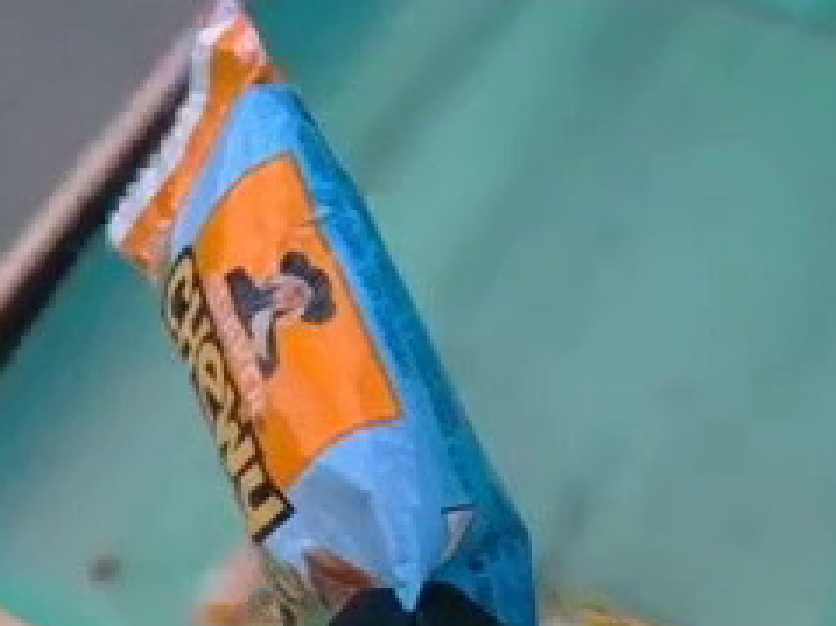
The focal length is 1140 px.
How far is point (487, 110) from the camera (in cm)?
33.4
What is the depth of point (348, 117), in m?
0.341
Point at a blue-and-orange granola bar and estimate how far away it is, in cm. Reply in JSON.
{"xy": [309, 330], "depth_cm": 11.6}
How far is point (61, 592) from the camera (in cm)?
30.6
